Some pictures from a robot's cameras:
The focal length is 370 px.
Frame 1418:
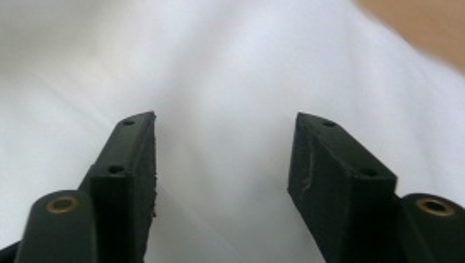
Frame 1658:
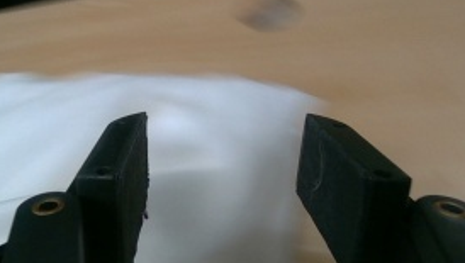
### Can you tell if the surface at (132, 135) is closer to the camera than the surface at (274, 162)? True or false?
true

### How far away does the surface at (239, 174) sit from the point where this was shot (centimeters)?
21.0

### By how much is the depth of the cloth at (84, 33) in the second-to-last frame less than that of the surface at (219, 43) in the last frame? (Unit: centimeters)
9.9

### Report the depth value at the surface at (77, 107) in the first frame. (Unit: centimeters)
17.9

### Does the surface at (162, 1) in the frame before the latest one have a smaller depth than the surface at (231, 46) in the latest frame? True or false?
true

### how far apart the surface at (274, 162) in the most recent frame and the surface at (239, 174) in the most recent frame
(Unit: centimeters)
2.1

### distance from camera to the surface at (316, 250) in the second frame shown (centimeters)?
18.5

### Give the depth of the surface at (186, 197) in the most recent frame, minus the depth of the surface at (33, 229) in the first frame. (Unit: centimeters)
14.7

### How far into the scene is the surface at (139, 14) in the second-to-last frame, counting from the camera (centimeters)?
22.0

